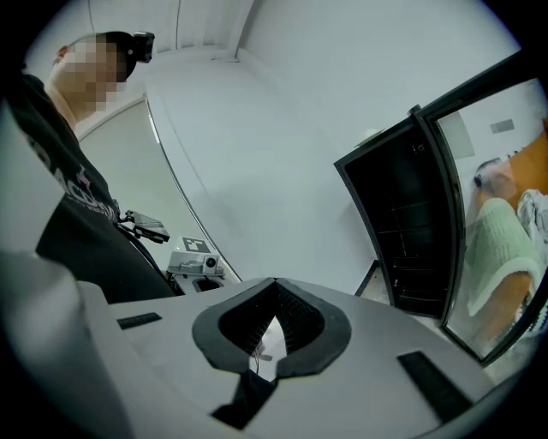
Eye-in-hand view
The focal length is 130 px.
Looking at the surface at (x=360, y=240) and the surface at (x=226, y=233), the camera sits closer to the surface at (x=226, y=233).
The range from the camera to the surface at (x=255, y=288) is 8.5 centimetres.
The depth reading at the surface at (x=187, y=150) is 62.6 centimetres.
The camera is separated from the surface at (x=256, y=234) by 69.0 centimetres.
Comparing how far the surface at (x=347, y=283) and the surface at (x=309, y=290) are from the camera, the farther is the surface at (x=347, y=283).
